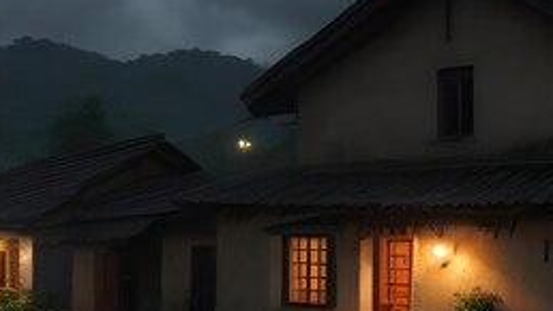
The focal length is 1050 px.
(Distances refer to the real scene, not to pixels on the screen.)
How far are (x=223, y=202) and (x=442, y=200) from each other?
18.3 feet

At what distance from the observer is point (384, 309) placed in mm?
19789

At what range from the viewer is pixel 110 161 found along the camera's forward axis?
3338 cm

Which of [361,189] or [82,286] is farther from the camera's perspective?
[82,286]

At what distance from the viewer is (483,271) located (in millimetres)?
17735

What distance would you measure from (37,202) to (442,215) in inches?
687

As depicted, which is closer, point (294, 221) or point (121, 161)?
point (294, 221)

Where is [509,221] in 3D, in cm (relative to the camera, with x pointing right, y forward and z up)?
(372, 1716, -108)

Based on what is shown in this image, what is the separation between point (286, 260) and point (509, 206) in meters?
5.70

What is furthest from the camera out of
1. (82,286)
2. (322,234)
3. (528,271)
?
(82,286)

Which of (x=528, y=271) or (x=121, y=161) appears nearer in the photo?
(x=528, y=271)

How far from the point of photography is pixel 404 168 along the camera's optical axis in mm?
20245

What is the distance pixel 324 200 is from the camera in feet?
63.5

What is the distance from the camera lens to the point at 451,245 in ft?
59.7

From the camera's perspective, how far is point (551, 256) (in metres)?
16.9

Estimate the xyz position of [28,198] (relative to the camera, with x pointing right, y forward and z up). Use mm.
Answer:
(-7966, 33466, -1371)

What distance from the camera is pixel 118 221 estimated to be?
2823 cm

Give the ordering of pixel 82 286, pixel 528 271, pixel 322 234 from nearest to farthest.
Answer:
pixel 528 271 → pixel 322 234 → pixel 82 286

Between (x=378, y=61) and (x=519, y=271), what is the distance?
576 cm

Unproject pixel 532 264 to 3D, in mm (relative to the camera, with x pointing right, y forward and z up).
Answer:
(4094, 17150, -1762)

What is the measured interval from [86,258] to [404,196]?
1351 cm

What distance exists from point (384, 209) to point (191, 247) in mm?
8948

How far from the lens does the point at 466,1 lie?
65.3 ft
